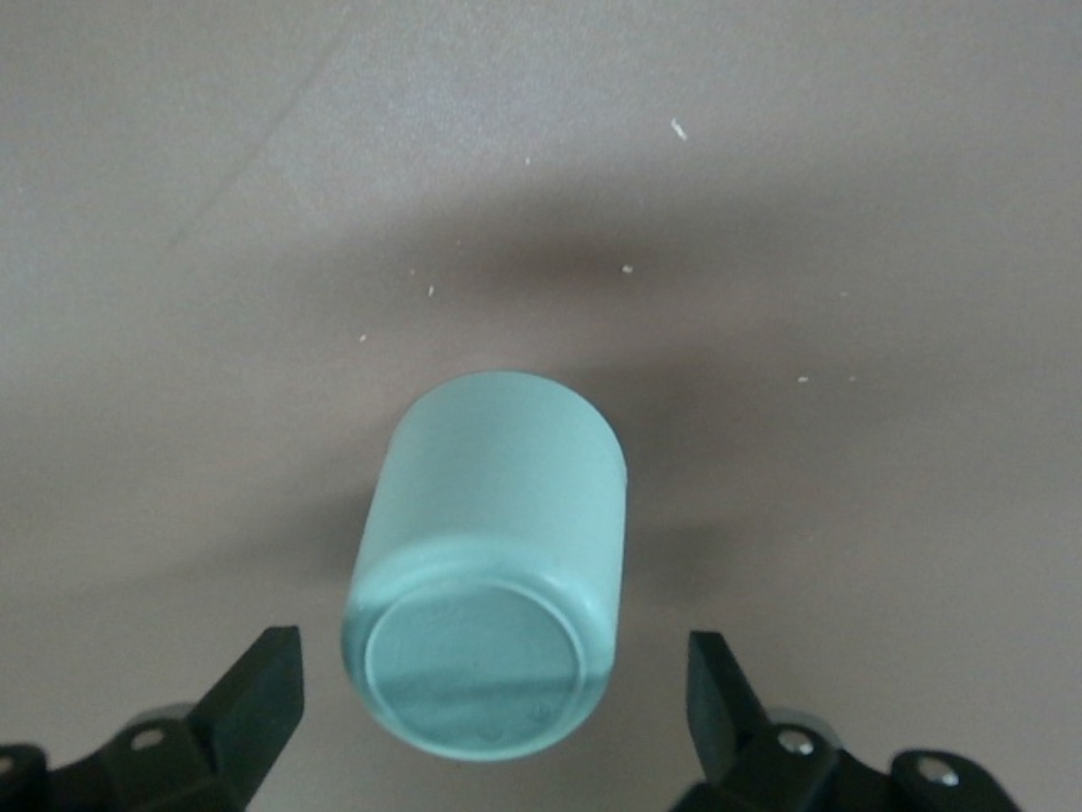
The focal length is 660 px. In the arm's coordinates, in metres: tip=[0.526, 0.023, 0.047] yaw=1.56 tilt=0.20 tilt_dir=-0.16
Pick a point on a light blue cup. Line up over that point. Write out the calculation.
Light blue cup: pixel (479, 626)
Where the gripper would land: (502, 646)
Offset right in the picture ≈ 0.000 m
Offset up in the picture ≈ 0.030 m
Picture right, in the arm's axes = (cos(yaw), sin(yaw)) = (cos(1.56), sin(1.56)) = (0.011, 1.000)
Picture up, in the arm's axes = (-sin(yaw), cos(yaw)) = (-1.000, 0.011)
Move = offset right * picture right + offset up * picture up = 0.000 * (0.011, 1.000) + 0.030 * (-1.000, 0.011) = (-0.030, 0.000) m
Goal = tip + move = (0.526, 0.023) + (-0.030, 0.000) = (0.496, 0.023) m
Length of the move = sqrt((-0.030)^2 + 0.000^2) = 0.030 m
Lined up before the move (within 0.02 m)? 0.030 >= 0.02, so no
